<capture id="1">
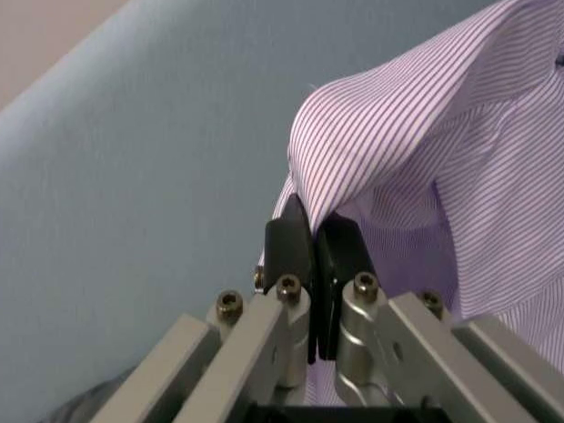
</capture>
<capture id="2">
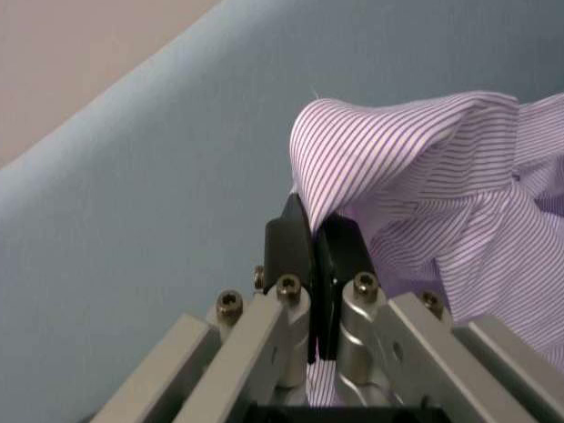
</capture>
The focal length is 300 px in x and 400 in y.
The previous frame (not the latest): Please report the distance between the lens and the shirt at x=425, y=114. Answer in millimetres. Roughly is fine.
116 mm, roughly.

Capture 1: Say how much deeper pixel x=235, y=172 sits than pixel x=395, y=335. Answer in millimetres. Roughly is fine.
Around 340 mm deeper.

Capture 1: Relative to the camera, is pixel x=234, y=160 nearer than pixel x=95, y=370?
yes

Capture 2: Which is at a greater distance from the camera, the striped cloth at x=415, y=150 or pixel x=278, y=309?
The farther one is the striped cloth at x=415, y=150.

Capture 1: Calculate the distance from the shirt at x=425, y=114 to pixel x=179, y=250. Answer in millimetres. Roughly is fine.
Estimated: 418 mm.

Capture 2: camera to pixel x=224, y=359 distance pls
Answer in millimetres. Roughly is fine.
69 mm or so.

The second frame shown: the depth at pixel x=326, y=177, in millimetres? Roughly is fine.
Somewhere near 118 mm.

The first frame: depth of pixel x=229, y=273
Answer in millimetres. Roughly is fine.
Looks like 495 mm.

